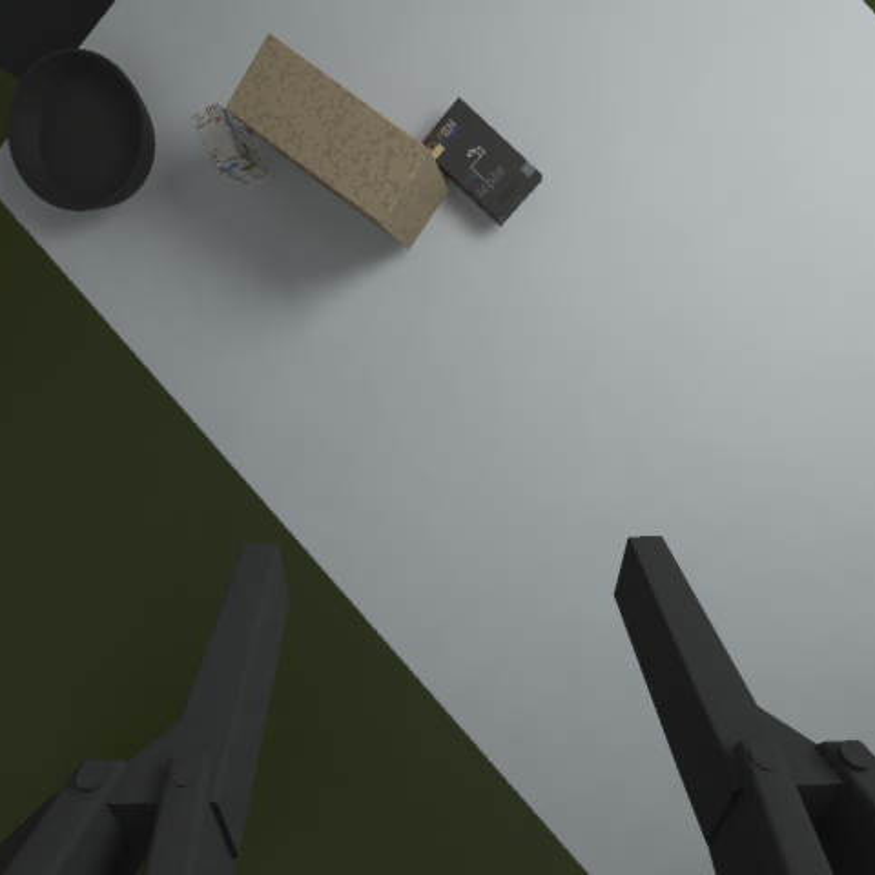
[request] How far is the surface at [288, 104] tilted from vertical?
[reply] About 90 degrees.
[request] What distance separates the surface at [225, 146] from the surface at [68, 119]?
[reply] About 16 cm.
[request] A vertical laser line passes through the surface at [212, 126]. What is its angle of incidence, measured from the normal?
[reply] About 1 degree.
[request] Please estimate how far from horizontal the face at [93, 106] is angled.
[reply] About 0 degrees.
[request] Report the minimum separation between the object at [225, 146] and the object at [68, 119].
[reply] About 5 cm.
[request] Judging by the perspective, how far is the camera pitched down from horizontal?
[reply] About 79 degrees.
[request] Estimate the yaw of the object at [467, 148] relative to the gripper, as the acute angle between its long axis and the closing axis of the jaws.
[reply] About 44 degrees.
